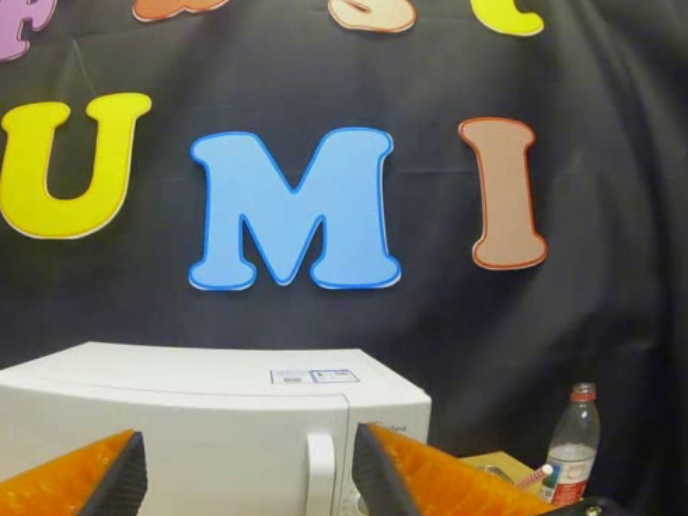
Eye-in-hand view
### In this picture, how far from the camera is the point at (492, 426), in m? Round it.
0.71

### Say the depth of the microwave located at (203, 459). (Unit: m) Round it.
0.33

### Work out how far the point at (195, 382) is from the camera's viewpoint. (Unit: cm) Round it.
40

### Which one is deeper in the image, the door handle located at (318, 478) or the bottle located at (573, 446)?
bottle

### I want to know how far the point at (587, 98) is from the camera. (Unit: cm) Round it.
79

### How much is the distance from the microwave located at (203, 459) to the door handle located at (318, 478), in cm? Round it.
9

